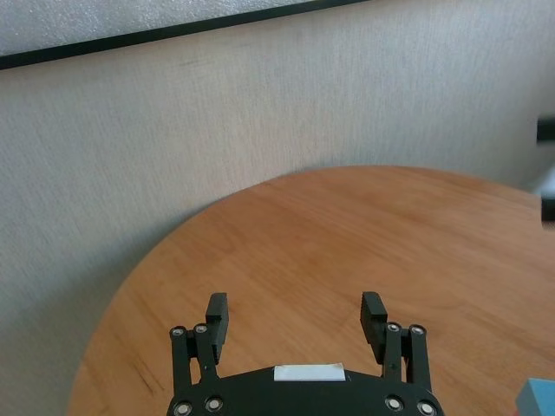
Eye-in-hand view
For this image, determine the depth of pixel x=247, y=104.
49.0cm
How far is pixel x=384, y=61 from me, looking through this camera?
57.0cm
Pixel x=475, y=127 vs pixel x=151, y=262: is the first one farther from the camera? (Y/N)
Y
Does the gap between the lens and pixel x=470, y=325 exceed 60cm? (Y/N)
N
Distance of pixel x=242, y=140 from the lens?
51.4cm
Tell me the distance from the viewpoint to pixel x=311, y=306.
35.2cm
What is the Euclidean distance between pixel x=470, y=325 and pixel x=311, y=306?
14.8cm
